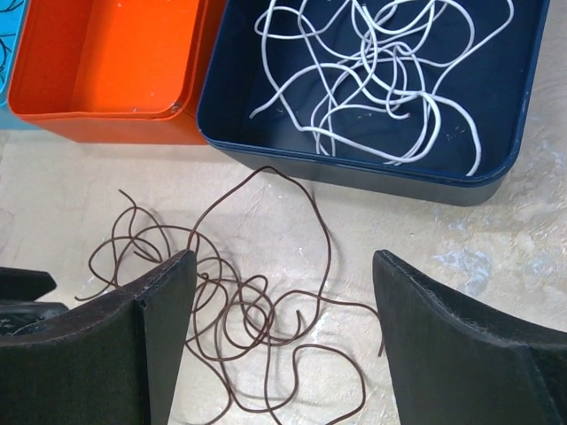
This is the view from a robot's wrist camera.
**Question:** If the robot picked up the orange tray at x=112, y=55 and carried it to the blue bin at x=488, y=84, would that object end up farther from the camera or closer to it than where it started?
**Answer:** Closer.

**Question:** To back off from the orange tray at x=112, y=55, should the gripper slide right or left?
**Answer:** Right.

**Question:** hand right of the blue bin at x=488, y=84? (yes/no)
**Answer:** No.

